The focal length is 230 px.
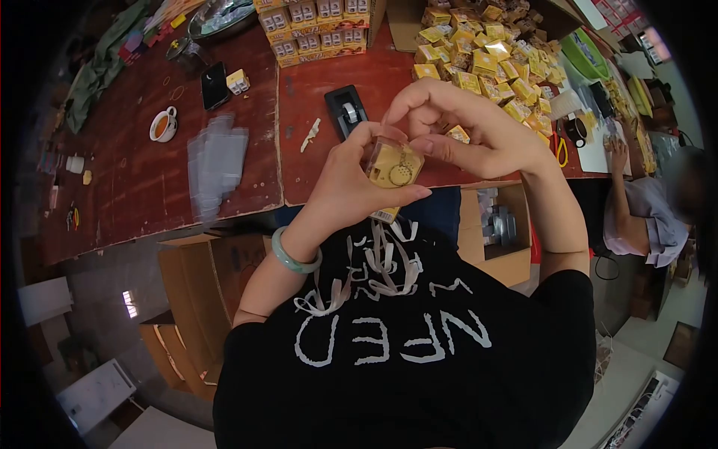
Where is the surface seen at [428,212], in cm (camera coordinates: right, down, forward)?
(14.6, -3.5, 50.2)

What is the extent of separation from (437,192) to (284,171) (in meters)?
0.340

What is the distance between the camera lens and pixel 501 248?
100.9cm

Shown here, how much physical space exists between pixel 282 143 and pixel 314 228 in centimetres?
28.2

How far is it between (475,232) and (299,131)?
668 millimetres

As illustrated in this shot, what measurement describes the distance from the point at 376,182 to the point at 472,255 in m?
0.670

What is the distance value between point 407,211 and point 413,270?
0.259 meters

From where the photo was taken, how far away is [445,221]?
51.5 cm

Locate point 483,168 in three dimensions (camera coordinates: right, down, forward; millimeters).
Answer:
(91, -45, 153)

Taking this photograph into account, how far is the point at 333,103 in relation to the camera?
0.366m

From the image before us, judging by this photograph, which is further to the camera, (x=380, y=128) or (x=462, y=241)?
(x=462, y=241)

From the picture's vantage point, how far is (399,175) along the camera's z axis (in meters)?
0.233

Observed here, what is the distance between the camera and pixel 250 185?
0.420m

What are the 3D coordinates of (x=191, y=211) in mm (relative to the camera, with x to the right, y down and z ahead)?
(-383, -36, 403)

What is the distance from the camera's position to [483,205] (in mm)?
967

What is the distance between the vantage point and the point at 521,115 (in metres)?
0.342

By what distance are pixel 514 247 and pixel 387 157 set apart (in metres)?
1.050

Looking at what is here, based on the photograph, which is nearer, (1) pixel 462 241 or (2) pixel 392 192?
(2) pixel 392 192

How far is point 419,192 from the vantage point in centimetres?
22.9

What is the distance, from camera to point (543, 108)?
384 mm
